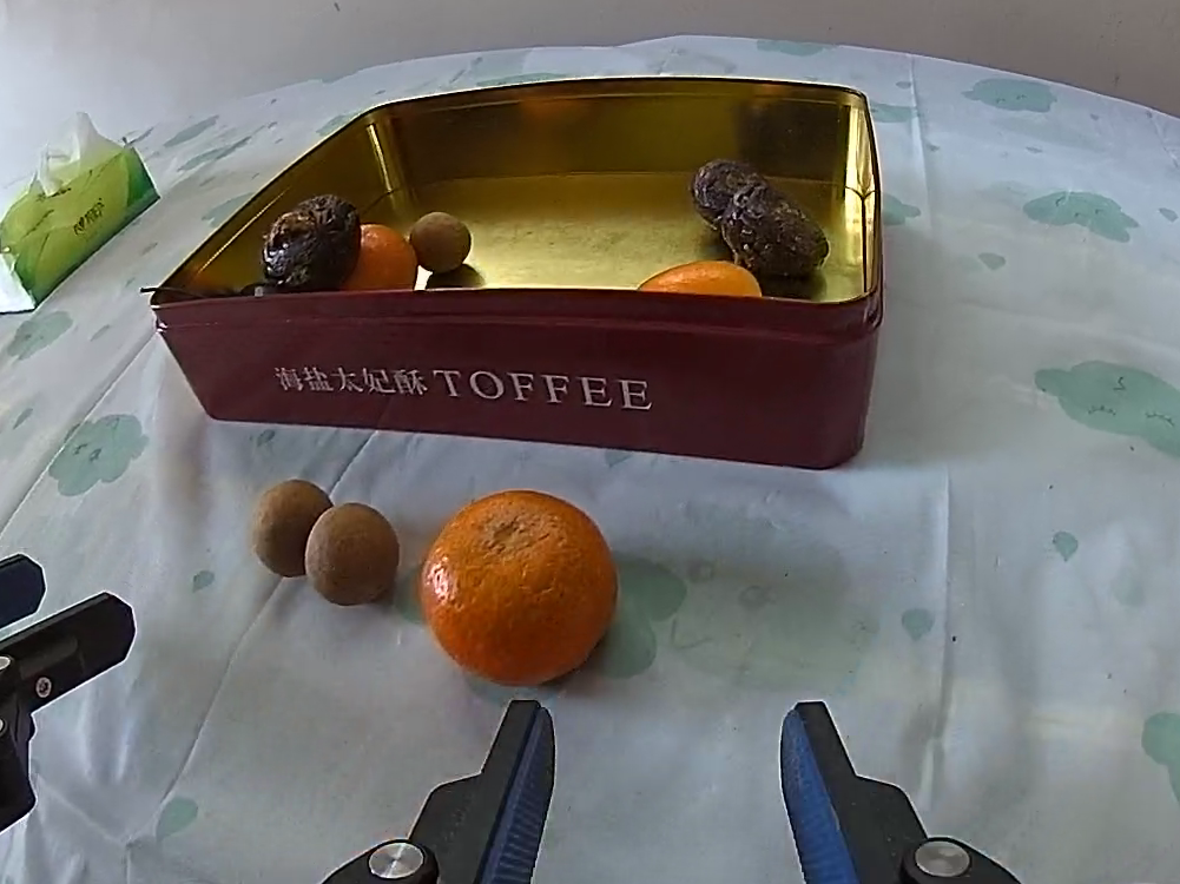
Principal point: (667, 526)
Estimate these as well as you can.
Input: Where in 3D space is the green tissue pack, relative to the camera? Use the camera axes x right, y down, z forward and give the answer in centimeters.
Output: (-40.1, -24.4, 34.2)
Input: Hey, could you tell me where the tangerine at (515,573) sits relative to the gripper camera? Give me x, y, z in centimeters, with the axes defined as x right, y down, z forward.
Output: (-2.9, 0.7, 14.0)
